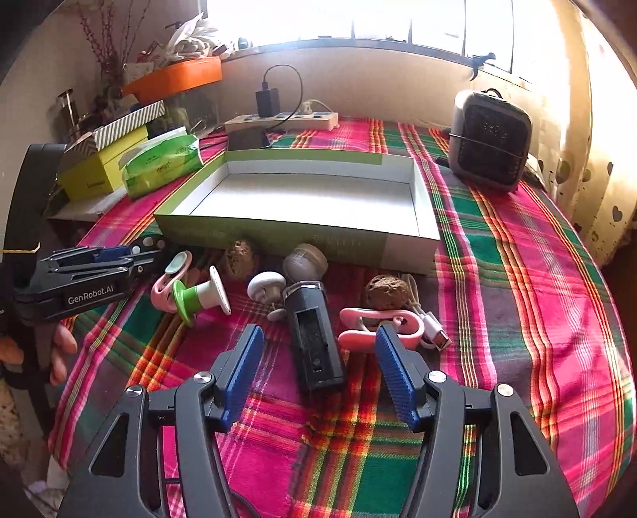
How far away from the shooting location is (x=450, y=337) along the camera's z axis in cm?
13.9

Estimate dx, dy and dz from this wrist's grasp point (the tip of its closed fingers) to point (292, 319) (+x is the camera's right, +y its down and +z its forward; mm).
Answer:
(-15, -8, 1)

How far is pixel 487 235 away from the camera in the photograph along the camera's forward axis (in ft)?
0.666

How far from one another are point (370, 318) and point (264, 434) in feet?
0.297

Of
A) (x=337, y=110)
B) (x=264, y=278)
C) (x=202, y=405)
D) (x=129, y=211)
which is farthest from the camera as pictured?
(x=337, y=110)

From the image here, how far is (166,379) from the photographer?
0.124 m

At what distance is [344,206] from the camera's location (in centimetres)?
23.7

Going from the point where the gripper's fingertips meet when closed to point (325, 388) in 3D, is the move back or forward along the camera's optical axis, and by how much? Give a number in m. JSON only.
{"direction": "back", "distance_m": 0.021}

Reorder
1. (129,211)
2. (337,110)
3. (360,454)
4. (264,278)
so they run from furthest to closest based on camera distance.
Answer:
(337,110) → (129,211) → (264,278) → (360,454)

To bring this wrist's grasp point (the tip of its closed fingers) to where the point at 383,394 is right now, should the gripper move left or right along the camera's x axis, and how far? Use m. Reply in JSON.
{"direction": "right", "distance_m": 0.036}

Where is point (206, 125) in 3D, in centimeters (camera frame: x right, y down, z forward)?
(-30.6, -39.5, 54.8)

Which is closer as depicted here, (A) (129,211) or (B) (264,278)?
(B) (264,278)

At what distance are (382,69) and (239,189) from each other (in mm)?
492

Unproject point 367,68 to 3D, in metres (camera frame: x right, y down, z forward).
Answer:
(0.123, -0.487, 0.444)

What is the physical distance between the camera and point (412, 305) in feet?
0.483

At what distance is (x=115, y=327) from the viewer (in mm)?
149

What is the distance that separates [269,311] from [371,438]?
0.102m

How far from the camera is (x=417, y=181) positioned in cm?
22.4

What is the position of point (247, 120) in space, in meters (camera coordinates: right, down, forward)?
(-0.157, -0.332, 0.464)

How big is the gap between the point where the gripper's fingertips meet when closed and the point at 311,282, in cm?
3.1

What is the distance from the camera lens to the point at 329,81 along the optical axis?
1.611 ft

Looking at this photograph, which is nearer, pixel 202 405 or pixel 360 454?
pixel 202 405

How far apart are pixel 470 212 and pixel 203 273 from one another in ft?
0.925

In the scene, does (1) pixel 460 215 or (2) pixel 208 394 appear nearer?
(2) pixel 208 394

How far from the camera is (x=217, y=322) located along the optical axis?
155 millimetres

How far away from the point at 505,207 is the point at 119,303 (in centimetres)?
44.7
